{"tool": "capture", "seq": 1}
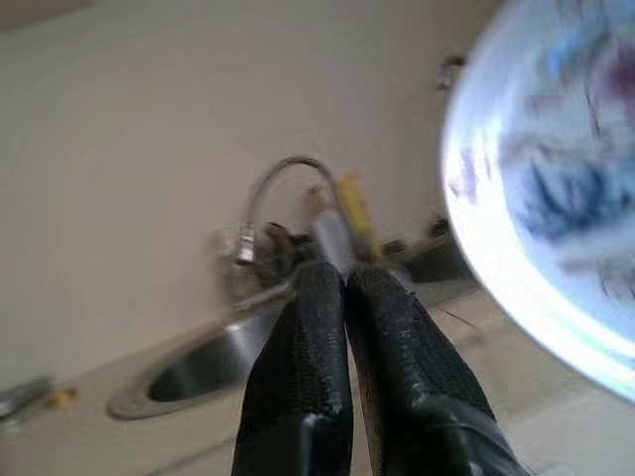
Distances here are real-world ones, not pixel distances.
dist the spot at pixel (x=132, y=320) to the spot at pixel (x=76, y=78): 0.529 metres
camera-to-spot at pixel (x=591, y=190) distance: 0.170 metres
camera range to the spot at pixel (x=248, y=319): 0.666 metres
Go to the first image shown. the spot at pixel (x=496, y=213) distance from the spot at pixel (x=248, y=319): 0.543 metres
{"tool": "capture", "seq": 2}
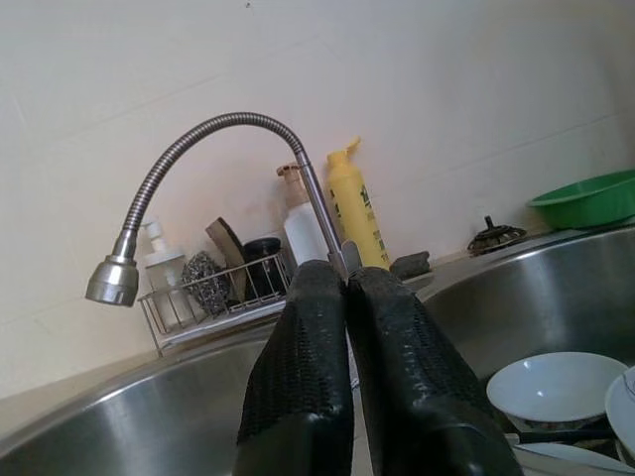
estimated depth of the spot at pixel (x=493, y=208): 0.564 metres
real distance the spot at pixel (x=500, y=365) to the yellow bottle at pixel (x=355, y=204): 0.257 metres
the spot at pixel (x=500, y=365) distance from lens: 0.450 metres
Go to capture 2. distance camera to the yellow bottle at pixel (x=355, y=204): 0.532 metres
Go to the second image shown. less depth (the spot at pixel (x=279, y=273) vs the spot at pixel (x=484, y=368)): The spot at pixel (x=484, y=368)
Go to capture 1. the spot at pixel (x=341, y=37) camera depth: 0.857 metres
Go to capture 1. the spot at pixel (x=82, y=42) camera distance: 0.857 metres
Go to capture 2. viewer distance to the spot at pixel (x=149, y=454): 0.406 metres
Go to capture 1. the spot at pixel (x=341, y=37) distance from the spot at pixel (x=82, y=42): 0.555 metres
